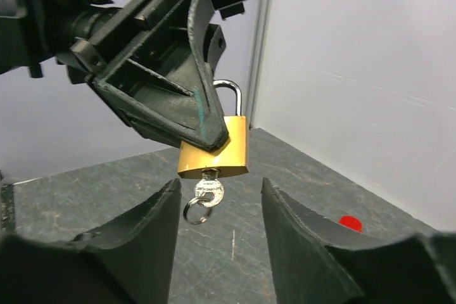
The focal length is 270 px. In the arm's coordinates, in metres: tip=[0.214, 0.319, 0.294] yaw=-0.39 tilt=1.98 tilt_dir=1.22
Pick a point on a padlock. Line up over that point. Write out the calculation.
Padlock: at (225, 159)
Going straight down, the gripper lands at: (221, 184)
Offset right in the image ≈ 0.001 m
Offset up in the image ≈ -0.008 m (measured parallel to the ground, though from here the point appears above the landing spot)
Image right, in the arm's axes = (cos(yaw), sin(yaw)) = (cos(-0.39), sin(-0.39)) = (0.925, -0.380)
Image up, in the arm's axes = (-sin(yaw), cos(yaw)) = (0.380, 0.925)
Move = offset right · image right + offset up · image up = 0.001 · (0.925, -0.380) + (-0.008) · (0.380, 0.925) = (-0.002, -0.008) m
Goal = tip + move = (0.214, 0.319) + (-0.002, -0.008) = (0.212, 0.311) m
Length of the move = √((-0.002)² + (-0.008)²) = 0.008 m
Lined up to begin with (within 0.02 m)? 0.008 < 0.02, so yes
